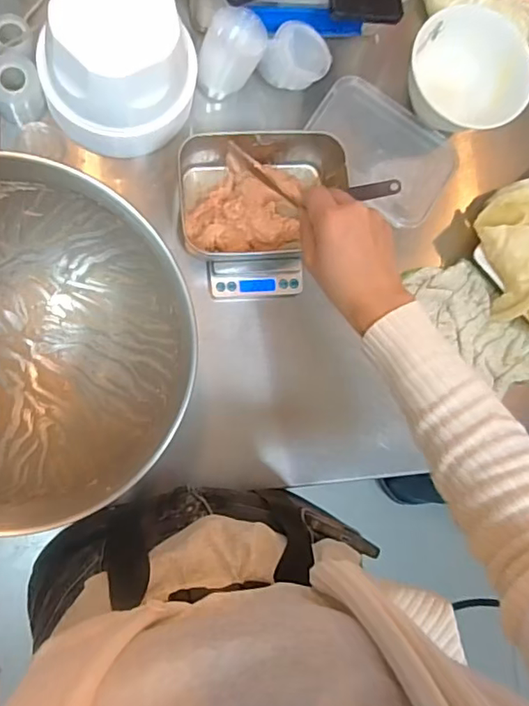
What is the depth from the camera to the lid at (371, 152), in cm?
65.4
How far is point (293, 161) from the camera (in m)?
0.561
